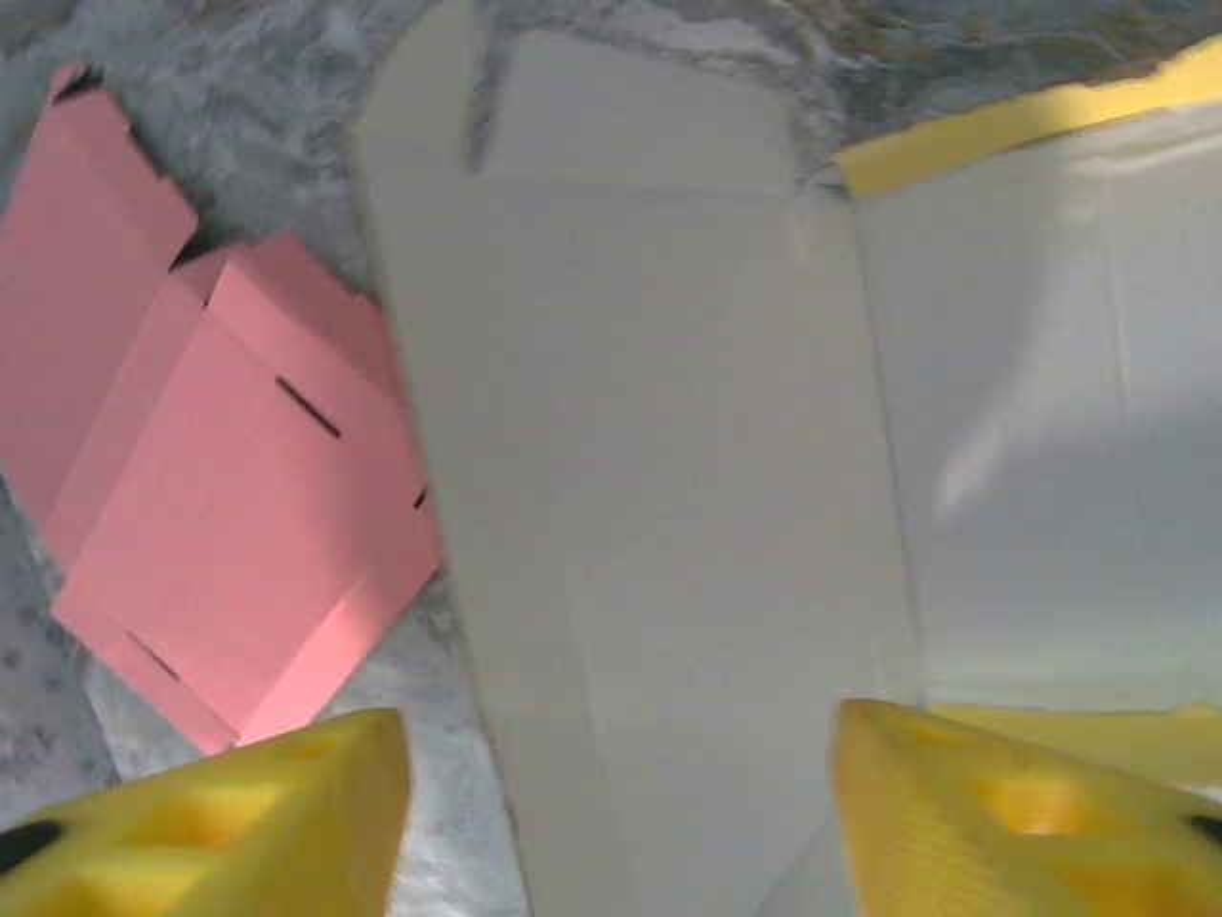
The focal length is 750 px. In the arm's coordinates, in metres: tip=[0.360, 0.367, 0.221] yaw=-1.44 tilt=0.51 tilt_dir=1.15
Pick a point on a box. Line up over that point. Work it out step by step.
Box: pixel (210, 457)
Spot straight below the gripper: (851, 464)
Offset right in the image ≈ -0.288 m
Offset up in the image ≈ -0.006 m
Image right, in the arm's axes = (cos(yaw), sin(yaw)) = (cos(-1.44), sin(-1.44)) = (0.130, -0.991)
Image up, in the arm's axes = (-sin(yaw), cos(yaw)) = (0.991, 0.130)
Move = offset right * image right + offset up * image up = -0.288 * (0.130, -0.991) + (-0.006) * (0.991, 0.130) = (-0.043, 0.285) m
New position = tip + move = (0.360, 0.367) + (-0.043, 0.285) = (0.317, 0.652) m
Distance to move = sqrt((-0.043)^2 + 0.285^2) = 0.288 m
Lined up before the move (within 0.02 m)? 0.288 >= 0.02, so no
